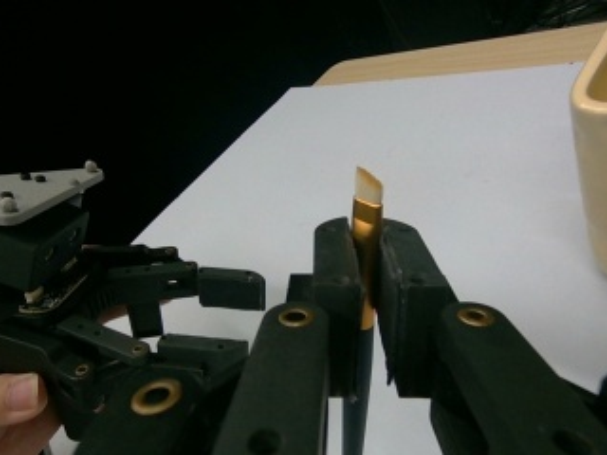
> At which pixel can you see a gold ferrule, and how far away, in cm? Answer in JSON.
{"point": [363, 232], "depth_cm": 10.0}
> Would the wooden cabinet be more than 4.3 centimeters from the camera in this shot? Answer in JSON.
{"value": null}
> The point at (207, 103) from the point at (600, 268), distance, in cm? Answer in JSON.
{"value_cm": 113.6}
